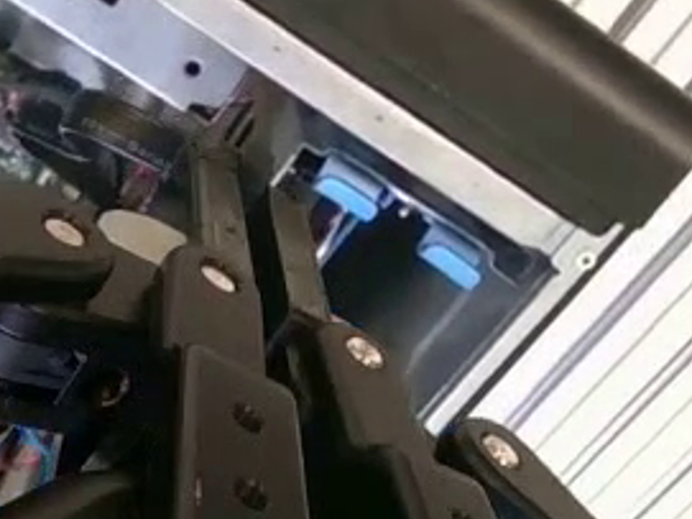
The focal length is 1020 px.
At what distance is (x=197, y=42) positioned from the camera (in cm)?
29.0

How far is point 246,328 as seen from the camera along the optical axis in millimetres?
120

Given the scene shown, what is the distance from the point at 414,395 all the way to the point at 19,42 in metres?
0.204

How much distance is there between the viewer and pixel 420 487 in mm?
100

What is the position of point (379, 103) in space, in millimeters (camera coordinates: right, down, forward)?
(7, -35, 231)

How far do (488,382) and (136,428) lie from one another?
0.570 feet

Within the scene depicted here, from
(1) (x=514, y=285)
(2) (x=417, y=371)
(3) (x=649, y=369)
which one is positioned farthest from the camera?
(3) (x=649, y=369)

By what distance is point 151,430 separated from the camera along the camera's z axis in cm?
9.5

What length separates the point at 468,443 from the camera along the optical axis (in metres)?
0.121

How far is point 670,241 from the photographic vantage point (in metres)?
0.432

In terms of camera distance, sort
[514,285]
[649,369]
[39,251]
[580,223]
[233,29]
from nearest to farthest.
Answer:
[39,251] → [233,29] → [580,223] → [514,285] → [649,369]

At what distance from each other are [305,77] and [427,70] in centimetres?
2.7

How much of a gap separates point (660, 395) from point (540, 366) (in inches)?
2.14

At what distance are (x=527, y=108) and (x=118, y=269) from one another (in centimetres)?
13.4

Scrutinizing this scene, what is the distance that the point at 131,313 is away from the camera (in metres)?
0.117

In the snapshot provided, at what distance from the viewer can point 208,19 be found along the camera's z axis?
0.220 metres

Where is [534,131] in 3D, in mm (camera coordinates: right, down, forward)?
(42, -29, 235)

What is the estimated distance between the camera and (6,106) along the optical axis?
36.6cm

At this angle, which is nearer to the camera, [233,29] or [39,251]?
[39,251]

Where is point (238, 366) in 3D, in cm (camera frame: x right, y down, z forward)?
(-1.1, 1.1, 10.3)

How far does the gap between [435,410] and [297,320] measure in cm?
13.5

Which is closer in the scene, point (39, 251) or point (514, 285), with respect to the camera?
point (39, 251)

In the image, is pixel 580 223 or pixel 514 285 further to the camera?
pixel 514 285
